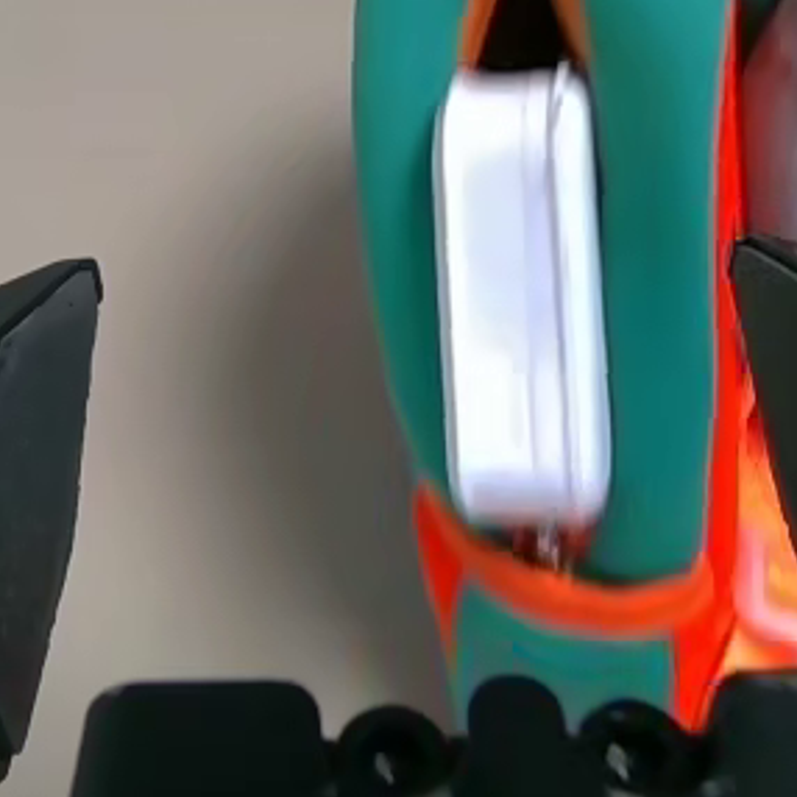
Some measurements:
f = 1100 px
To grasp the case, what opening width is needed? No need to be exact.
0.03 m
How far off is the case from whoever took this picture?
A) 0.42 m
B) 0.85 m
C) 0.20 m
C
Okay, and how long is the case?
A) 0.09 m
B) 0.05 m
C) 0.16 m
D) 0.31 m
A
